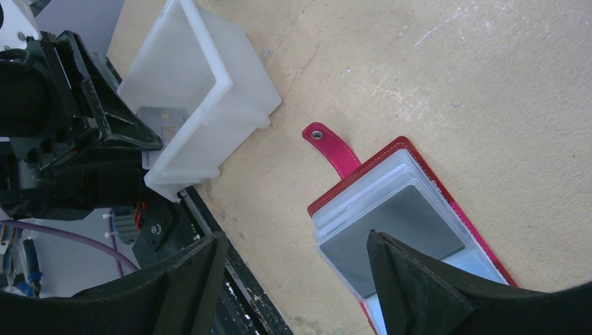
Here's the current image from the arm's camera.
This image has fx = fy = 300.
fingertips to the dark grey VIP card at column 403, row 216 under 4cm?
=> no
